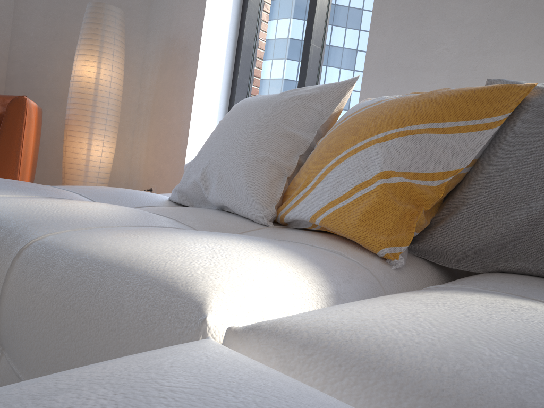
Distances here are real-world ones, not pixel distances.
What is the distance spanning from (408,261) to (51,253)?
0.63 meters

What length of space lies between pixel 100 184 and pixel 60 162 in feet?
2.06

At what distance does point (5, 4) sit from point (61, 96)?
760mm

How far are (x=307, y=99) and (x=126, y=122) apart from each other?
269cm

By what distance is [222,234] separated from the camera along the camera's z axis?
798 millimetres

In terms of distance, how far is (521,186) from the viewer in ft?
2.81

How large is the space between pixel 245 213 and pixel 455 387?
89 centimetres

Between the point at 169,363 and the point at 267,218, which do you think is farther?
the point at 267,218

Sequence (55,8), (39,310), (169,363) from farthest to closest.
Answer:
(55,8) > (39,310) > (169,363)

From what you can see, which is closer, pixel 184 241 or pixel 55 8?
pixel 184 241

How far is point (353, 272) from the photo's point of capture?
733 millimetres

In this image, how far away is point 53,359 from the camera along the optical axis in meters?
0.57

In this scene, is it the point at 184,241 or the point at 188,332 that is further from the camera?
the point at 184,241

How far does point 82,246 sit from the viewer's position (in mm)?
654

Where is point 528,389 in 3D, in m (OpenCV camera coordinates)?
(0.18, 0.13, 0.32)

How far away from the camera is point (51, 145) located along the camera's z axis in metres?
3.62

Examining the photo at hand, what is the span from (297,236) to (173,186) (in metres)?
2.50

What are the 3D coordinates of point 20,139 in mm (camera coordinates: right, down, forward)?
(-1319, -338, 2470)

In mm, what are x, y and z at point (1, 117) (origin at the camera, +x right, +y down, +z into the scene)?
(-1634, -521, 2845)

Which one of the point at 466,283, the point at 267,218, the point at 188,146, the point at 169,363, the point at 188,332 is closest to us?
the point at 169,363

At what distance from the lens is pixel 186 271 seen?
1.77 ft

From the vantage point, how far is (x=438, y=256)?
0.95 m

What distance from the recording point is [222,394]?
228 millimetres
